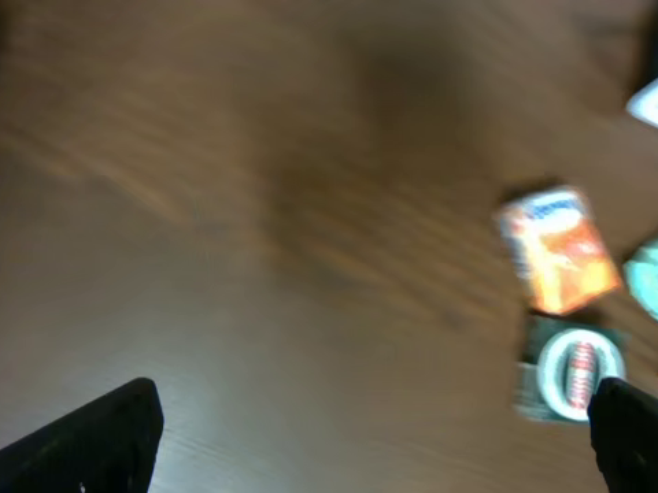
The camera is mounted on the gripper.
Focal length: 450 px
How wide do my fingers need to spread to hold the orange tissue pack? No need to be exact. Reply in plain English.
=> Somewhere near 5 centimeters.
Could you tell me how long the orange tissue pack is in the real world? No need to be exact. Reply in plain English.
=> Roughly 8 centimeters at its longest.
